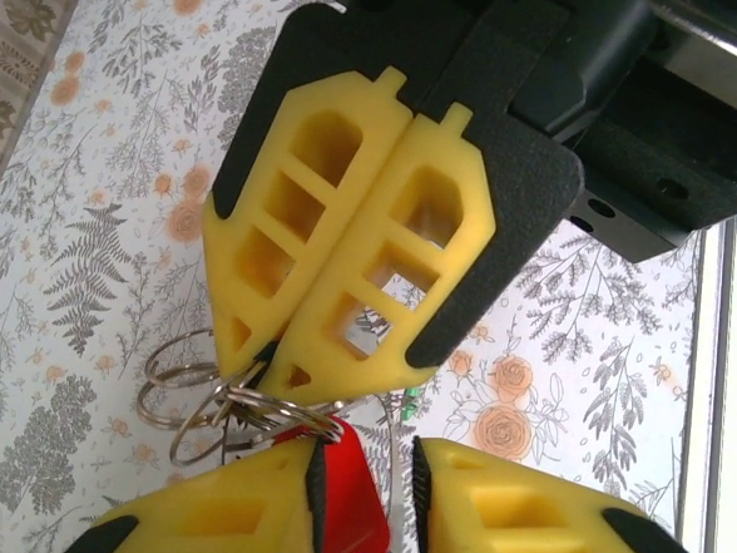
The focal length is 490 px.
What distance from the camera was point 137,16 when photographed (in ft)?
1.89

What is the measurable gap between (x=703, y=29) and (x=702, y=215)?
0.04 m

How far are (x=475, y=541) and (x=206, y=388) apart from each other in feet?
1.29

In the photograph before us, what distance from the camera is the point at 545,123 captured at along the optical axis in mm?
66

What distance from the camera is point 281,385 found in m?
0.09

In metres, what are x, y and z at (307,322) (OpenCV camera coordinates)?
(-0.010, 0.008, 0.083)

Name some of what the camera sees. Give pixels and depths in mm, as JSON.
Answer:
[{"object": "red key", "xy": [350, 513], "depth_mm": 102}]

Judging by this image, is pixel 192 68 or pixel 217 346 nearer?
pixel 217 346

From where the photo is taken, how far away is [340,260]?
3.13 inches

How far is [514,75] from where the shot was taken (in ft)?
0.22

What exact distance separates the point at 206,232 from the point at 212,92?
1.587ft

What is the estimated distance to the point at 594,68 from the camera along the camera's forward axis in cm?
6.4

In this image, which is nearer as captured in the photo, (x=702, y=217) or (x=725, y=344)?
(x=702, y=217)

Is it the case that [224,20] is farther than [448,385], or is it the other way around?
[224,20]

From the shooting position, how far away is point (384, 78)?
7.2 cm

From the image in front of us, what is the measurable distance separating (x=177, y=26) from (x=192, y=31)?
0.081 ft

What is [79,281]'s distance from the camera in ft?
1.59

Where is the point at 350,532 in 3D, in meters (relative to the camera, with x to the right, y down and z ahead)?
(-0.004, 0.054, 0.102)
